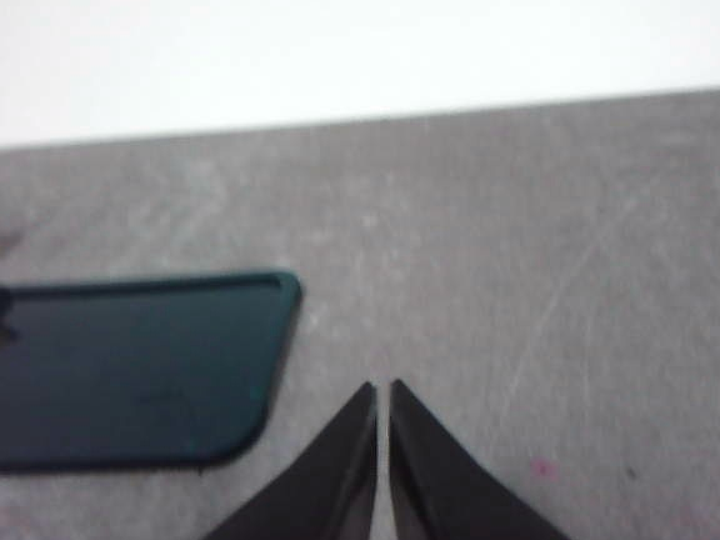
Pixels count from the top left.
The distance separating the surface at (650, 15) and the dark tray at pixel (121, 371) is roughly 25 inches.
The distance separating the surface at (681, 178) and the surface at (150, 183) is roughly 20 inches.
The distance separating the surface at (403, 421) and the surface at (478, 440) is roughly 7 inches.
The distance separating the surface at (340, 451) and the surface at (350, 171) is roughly 19 inches.
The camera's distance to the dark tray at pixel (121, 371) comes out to 13 inches.
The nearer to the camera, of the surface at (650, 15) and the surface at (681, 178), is the surface at (681, 178).
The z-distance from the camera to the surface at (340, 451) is 4 inches.
